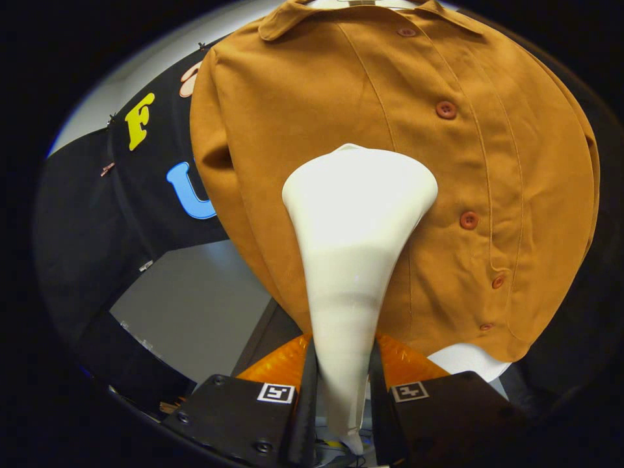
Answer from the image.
Prompt: Tell me the distance from the viewpoint to point (265, 379). [inches]
Response: About 3.0 in

Prompt: Of the mustard-brown cloth shirt at (326, 97) and point (351, 401), which one is farther from the camera?
Response: The mustard-brown cloth shirt at (326, 97)

Prompt: Kindly provide the distance between the mustard-brown cloth shirt at (326, 97) and point (265, 379). [inches]
Response: About 8.2 in

Prompt: How long would a straight line from point (351, 401) to point (267, 251) be, in inches?
Response: About 6.2 in

Prompt: From where this photo was taken, how far away is point (231, 112), in inches?
Response: About 6.1 in

Prompt: Tell which is farther away: point (508, 235) or point (169, 279).
Response: Point (169, 279)

Prompt: How far does point (267, 251) lie from the point of view of this shot, in inches?
Response: About 7.6 in

Prompt: how far apart point (508, 235) and point (231, 112)
[inches]
Response: About 11.1 in

